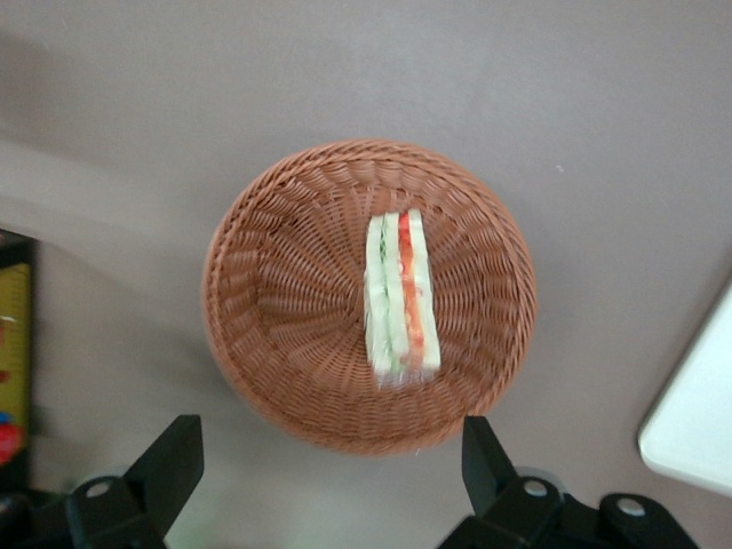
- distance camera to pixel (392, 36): 37.2 centimetres.
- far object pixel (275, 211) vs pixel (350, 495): Pixel (350, 495).
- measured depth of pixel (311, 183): 38.5 centimetres.
